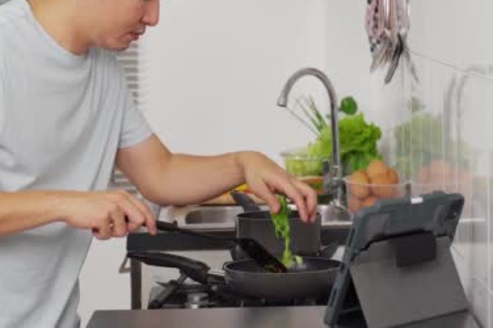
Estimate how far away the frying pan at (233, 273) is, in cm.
195.1
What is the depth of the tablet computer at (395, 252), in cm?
173.0
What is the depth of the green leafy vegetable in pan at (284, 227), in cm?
214.1
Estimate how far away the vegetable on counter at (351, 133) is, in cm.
312.1
